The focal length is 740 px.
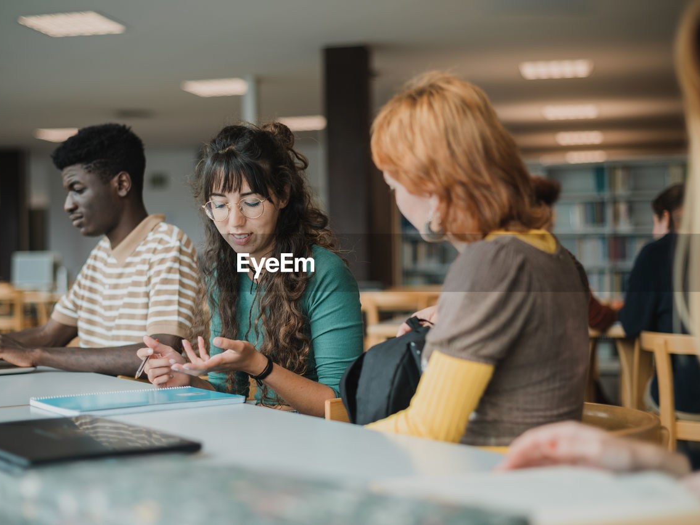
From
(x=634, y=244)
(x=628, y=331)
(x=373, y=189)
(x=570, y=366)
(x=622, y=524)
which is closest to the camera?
(x=622, y=524)

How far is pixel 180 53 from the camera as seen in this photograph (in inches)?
242

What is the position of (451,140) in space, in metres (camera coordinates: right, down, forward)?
(0.15, -0.18, 1.07)

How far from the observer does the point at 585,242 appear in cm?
802

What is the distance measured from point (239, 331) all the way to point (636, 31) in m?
4.89

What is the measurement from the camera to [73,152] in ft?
7.26

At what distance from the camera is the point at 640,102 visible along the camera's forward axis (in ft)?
27.3

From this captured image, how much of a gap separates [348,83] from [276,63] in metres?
0.90

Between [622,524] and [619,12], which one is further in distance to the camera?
[619,12]

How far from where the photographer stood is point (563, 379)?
1046 mm

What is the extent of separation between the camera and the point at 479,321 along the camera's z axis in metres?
0.98

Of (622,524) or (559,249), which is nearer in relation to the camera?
(622,524)

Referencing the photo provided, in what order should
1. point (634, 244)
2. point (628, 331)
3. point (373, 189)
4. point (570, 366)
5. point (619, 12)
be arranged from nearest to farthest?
point (570, 366), point (628, 331), point (619, 12), point (373, 189), point (634, 244)

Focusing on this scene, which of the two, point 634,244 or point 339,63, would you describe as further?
point 634,244

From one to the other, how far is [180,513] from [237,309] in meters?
1.35

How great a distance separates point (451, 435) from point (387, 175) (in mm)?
411

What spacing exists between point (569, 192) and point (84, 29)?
16.6ft

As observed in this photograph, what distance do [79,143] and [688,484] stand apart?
1.97 meters

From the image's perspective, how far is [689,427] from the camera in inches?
96.5

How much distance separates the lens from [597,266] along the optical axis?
801 cm

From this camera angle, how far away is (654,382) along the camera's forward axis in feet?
8.94

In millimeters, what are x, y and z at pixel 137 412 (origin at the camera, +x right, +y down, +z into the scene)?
(-358, 253, 1245)

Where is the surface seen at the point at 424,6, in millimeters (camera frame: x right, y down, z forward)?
(509, -1741, 5065)
